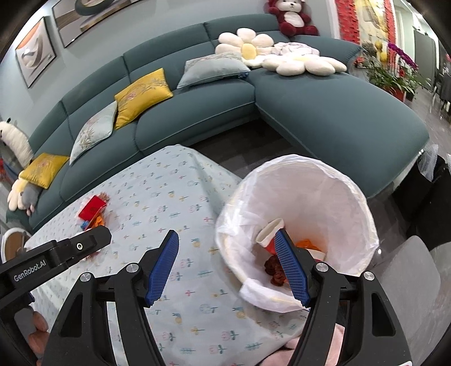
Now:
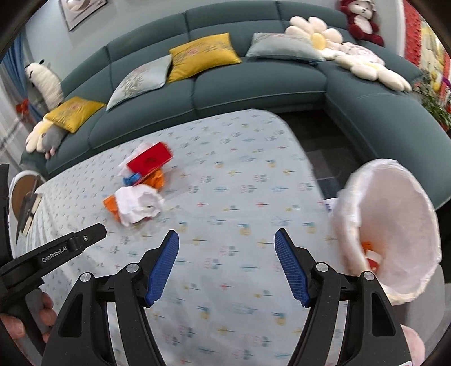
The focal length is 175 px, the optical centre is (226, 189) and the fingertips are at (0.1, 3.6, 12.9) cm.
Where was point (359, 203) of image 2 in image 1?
[246, 211]
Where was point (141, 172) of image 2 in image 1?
[88, 219]
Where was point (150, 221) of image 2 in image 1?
[98, 255]
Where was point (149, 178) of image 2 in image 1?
[93, 223]
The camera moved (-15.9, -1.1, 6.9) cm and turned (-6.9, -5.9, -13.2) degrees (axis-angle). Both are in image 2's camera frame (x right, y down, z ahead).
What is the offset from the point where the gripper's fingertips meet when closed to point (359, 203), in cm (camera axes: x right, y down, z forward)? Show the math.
In image 1: (246, 211)
Lens distortion: too large to triangulate
Depth by eye: about 21.2 cm
Right of the camera: about 20.5 cm
Down from the camera: about 2.2 cm
From the fingertips = (right, down, depth) - fingertips = (20.5, 2.2, 21.2) - (0.1, 3.6, 12.9) = (20.4, -1.4, 8.3) cm
Between the fingers? no
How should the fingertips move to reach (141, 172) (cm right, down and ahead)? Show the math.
In image 1: (88, 219)
Lens distortion: too large to triangulate
Depth by eye: about 31.9 cm
Right of the camera: about -17.1 cm
Down from the camera: about -3.4 cm
From the fingertips = (right, down, depth) - fingertips = (-17.1, -3.4, 31.9) - (0.1, 3.6, 12.9) = (-17.2, -7.0, 19.0) cm
Between the fingers? no
